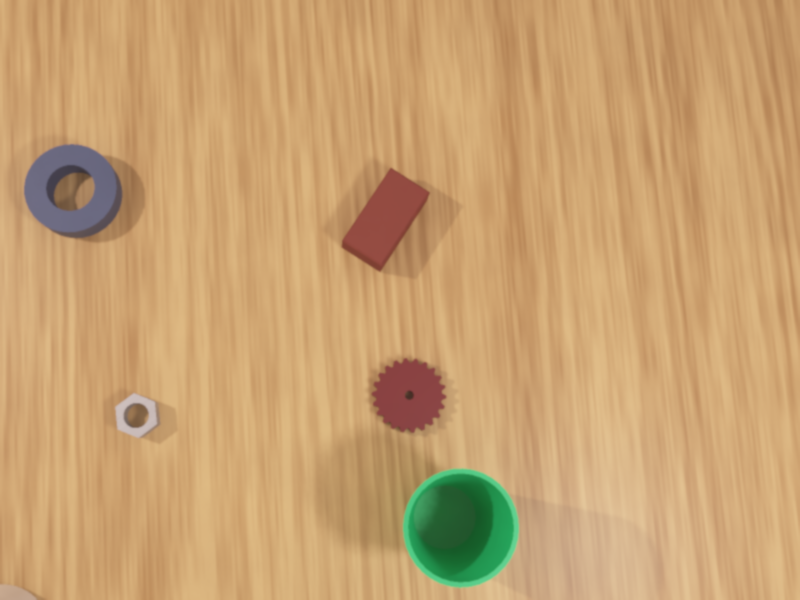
Is the separation between the block located at <385, 219> and the camera under 1000mm?
=> yes
How far into the scene is the surface at <174, 453>, counting from the camera?
=> Roughly 660mm.
Range to the nut located at <125, 409>?
=> Maybe 650mm.
Give me the range from the camera to the surface at <407, 532>.
=> Depth: 570mm.
distance camera the gear located at <420, 390>
=> 667mm.
Find the depth of the surface at <724, 18>.
=> Depth: 732mm.
depth of the surface at <514, 138>
=> Close to 708mm.
